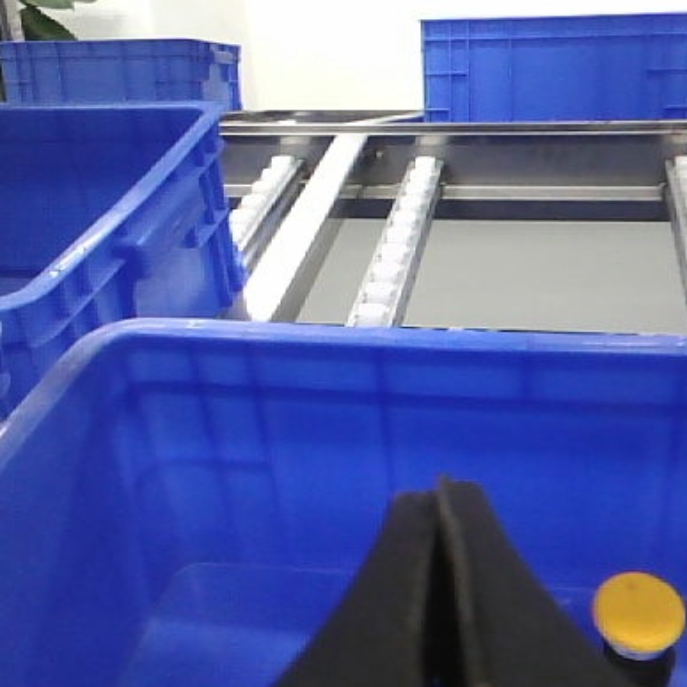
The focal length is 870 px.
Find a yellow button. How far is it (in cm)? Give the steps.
Pixel: (636, 609)
Edges: (593, 613), (684, 613)
Size in the image = 684 - 593 = 91 px
Actual size ~ 3.8 cm
Depth = focal length * actual size / size in the image = 870 * 3.8 / 91 = 36.3 cm
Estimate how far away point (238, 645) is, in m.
0.460
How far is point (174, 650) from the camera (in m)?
0.458
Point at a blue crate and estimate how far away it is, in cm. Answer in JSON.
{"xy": [61, 221], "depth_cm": 78.7}
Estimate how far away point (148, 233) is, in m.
0.570
